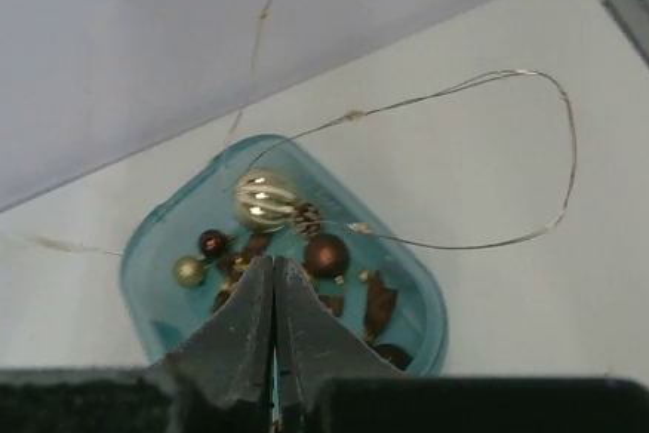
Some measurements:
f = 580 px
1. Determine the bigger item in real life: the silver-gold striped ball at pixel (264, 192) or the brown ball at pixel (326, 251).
The silver-gold striped ball
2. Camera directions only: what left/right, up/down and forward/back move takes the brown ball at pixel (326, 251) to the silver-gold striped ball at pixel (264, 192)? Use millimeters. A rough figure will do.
64 mm to the left, 61 mm up, 55 mm forward
